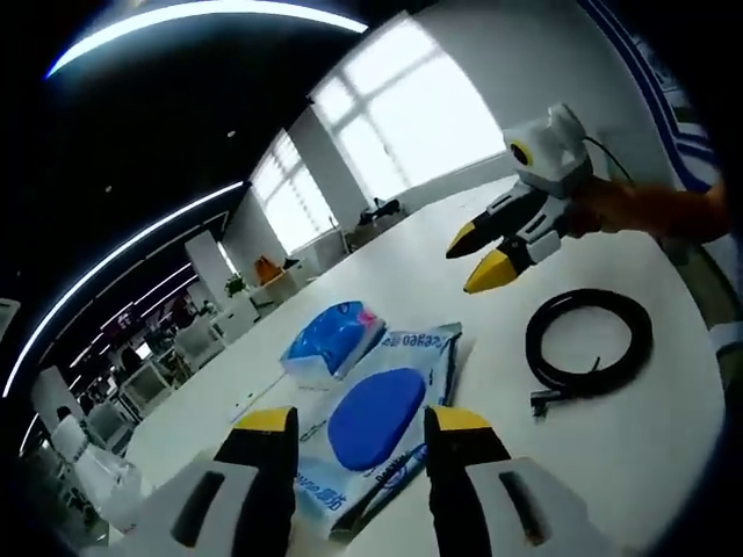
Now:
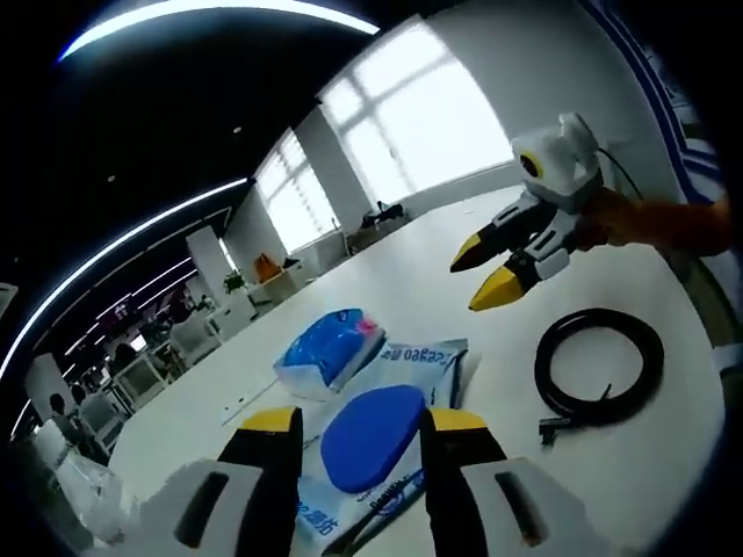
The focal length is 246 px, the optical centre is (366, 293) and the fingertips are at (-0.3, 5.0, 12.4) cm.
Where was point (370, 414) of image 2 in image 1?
[373, 397]
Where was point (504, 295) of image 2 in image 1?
[498, 276]
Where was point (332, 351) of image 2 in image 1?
[335, 343]
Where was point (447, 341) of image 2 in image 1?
[442, 326]
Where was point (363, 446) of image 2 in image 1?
[368, 426]
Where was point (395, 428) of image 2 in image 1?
[396, 409]
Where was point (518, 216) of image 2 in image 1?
[511, 204]
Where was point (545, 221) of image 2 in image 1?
[536, 207]
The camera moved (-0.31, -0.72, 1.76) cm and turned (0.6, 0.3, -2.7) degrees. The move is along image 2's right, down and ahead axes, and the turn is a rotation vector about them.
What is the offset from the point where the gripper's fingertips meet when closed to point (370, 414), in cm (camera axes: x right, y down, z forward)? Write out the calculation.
Same point in image 1: (373, 397)
Lens distortion: too large to triangulate
Estimated depth ~ 20.3 cm
Right of the camera ~ 0.4 cm
Down from the camera ~ 11.0 cm
Offset = (right, down, depth) - fingertips = (0.4, 11.0, 20.3) - (-0.3, 5.0, 12.4) = (0.7, 6.0, 7.9) cm
Is that point where the fingertips would close? no
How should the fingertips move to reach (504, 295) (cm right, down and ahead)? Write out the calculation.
Same point in image 1: (498, 276)
Lens distortion: too large to triangulate
Estimated depth ~ 18.4 cm
Right of the camera ~ 11.7 cm
Down from the camera ~ 0.1 cm
Offset = (right, down, depth) - fingertips = (11.7, 0.1, 18.4) - (-0.3, 5.0, 12.4) = (12.0, -4.9, 6.0) cm
Is that point where the fingertips would close? no
